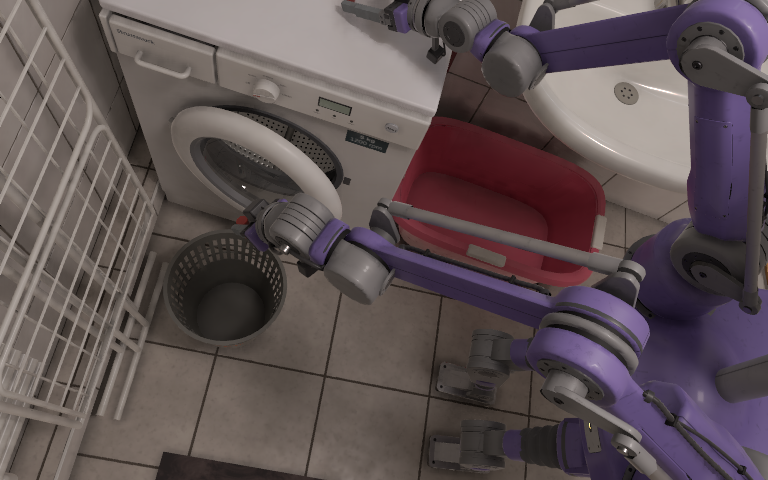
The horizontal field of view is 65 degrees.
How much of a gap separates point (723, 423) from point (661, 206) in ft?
4.116

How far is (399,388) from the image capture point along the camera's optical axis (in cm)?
170.0

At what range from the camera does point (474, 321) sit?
1.816 metres

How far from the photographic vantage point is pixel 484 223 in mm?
1939

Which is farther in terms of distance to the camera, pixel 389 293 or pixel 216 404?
pixel 389 293

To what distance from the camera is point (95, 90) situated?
136.7 cm

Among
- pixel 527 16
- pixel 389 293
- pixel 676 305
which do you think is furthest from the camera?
pixel 389 293

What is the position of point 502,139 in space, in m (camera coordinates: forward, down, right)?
(1.777, -0.298, 0.351)

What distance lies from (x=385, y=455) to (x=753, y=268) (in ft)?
3.714

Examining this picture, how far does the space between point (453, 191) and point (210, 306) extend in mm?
840

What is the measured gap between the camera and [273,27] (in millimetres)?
1044

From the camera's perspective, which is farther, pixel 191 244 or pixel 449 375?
pixel 449 375

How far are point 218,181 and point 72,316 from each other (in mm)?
427

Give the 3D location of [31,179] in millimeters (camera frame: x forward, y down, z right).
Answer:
(1161, -117, -682)

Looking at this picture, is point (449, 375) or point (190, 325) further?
point (449, 375)

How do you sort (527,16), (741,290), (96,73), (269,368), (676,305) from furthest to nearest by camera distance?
1. (269,368)
2. (96,73)
3. (527,16)
4. (676,305)
5. (741,290)

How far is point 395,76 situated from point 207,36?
0.327 m

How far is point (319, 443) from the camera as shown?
160.6cm

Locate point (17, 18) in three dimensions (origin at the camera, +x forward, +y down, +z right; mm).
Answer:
(990, -366, -605)

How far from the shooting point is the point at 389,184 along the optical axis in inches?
51.93

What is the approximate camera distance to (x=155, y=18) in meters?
1.007

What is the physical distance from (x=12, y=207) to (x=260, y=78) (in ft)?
1.721

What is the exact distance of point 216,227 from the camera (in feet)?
5.789
